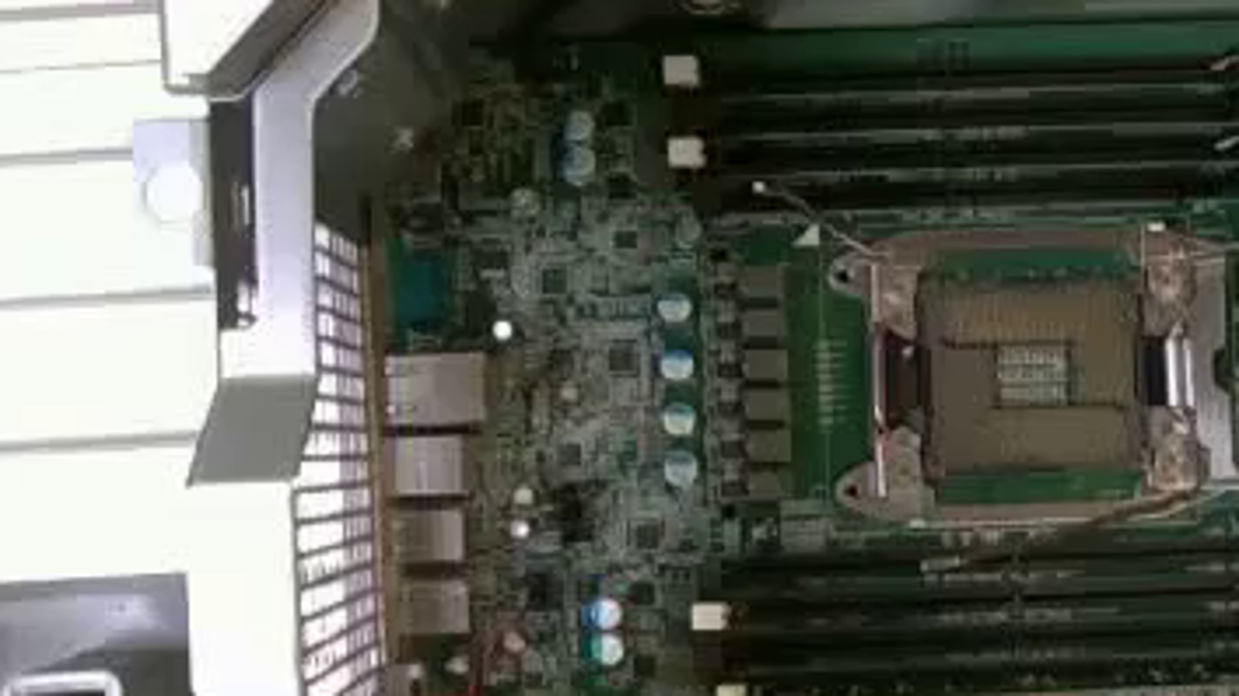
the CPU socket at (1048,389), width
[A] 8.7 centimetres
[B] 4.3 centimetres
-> A
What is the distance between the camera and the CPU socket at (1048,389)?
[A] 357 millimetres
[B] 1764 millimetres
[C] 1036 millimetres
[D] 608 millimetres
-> A
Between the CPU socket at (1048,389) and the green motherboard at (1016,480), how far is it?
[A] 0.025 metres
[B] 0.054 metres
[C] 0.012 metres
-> A
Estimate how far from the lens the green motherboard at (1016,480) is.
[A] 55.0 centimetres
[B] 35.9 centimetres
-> B
